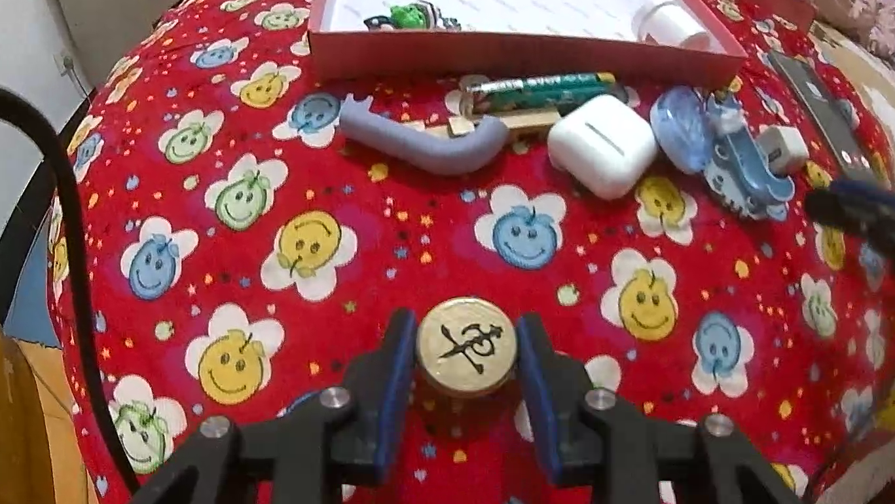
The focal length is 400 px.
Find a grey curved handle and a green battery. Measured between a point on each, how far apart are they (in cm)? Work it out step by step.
Grey curved handle: pixel (444, 157), depth ≈ 16.2 cm
Green battery: pixel (571, 89), depth ≈ 18.6 cm
Gap across the image ≈ 7.2 cm
Depth gap = 18.6 - 16.2 = 2.4 cm
Distance = √(gap across the image² + depth gap²) = √(7.2² + 2.4²) = 7.6 cm
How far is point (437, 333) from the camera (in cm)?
11.5
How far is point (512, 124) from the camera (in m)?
0.179
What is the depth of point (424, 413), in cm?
12.4
